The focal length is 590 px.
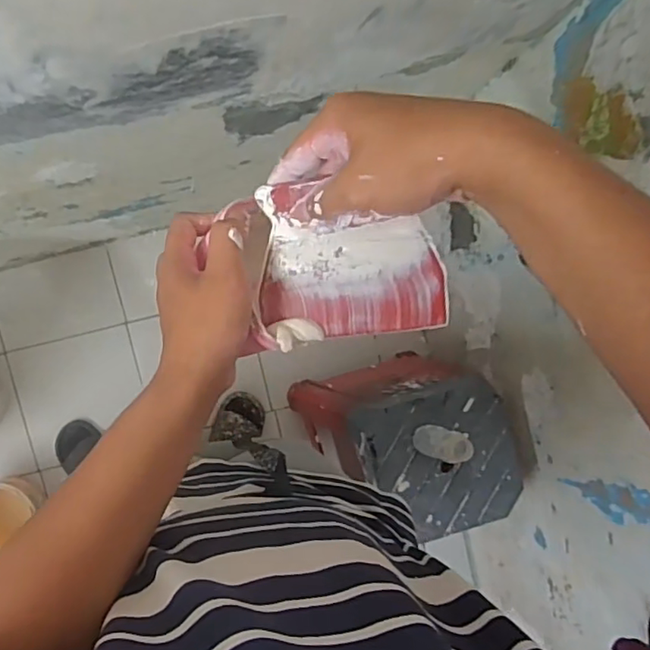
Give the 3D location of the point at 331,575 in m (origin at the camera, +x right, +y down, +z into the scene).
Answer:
(0.003, 0.149, 0.332)

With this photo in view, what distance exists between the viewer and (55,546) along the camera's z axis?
330mm

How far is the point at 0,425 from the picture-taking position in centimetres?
130.3

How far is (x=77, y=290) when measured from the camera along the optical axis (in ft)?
4.437

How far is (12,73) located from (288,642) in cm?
62.0

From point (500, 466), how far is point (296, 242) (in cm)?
83.8

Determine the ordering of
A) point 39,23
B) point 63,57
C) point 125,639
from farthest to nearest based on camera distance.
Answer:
point 63,57 > point 39,23 > point 125,639

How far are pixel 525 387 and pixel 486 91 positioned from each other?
53.3 centimetres

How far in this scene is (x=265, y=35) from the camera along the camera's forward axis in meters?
0.722

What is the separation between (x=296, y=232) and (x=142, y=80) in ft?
1.367

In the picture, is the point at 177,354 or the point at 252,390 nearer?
the point at 177,354

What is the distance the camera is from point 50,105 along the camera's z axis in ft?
2.282

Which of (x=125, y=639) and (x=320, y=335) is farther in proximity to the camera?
(x=320, y=335)

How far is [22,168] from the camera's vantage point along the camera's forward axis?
84.2 cm

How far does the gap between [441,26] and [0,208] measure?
2.374 feet

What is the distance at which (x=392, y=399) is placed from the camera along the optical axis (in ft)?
3.604

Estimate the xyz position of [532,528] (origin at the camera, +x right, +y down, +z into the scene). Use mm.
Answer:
(426, 436, 1256)

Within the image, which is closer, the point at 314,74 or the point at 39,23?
the point at 39,23

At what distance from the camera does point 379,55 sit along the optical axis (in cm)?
85.6

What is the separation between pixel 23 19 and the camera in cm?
54.4

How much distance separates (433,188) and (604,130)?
2.152ft

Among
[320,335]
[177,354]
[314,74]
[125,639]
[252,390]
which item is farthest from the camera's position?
[252,390]

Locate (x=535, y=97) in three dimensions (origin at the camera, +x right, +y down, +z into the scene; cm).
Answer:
(30.1, -32.6, 100.1)
